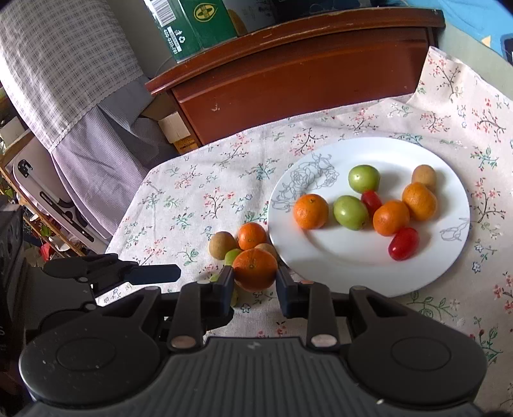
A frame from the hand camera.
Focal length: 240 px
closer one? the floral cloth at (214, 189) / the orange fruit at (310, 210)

orange fruit

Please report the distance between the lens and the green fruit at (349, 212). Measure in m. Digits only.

0.191

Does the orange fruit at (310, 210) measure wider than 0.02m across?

Yes

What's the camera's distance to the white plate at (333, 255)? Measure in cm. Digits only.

19.5

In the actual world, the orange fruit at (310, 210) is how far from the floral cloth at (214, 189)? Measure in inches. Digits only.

6.9

